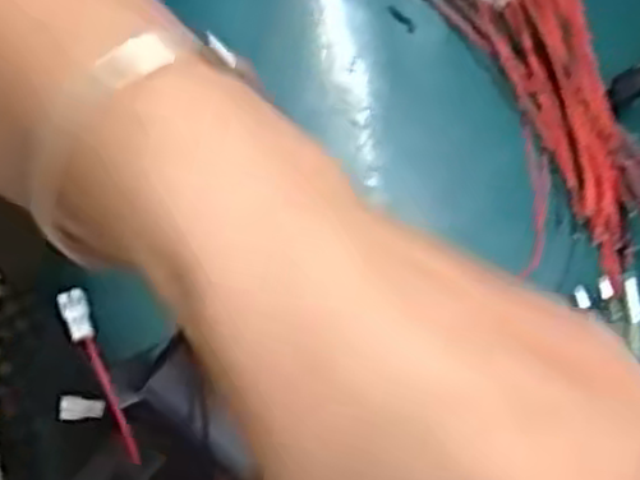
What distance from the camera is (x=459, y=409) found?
16.8cm

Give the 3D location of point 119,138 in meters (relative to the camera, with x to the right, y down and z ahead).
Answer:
(-0.044, -0.022, 0.204)

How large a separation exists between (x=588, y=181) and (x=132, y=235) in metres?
0.225

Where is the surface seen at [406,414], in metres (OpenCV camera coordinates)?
(0.016, 0.032, 0.166)

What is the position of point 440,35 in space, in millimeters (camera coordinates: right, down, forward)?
(51, -87, 412)

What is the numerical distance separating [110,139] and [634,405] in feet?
0.405

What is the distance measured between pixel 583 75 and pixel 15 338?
278 millimetres

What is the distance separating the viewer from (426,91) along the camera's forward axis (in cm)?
41.0

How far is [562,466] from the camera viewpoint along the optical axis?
166 mm

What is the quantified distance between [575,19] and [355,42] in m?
0.092

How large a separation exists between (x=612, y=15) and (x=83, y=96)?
1.035ft

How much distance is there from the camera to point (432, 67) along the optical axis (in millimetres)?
410

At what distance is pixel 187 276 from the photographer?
0.187 metres

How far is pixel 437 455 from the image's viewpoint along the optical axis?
0.167 m

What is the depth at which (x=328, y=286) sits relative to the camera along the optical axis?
0.181m

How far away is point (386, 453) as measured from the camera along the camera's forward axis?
169mm

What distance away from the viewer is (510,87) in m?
0.400
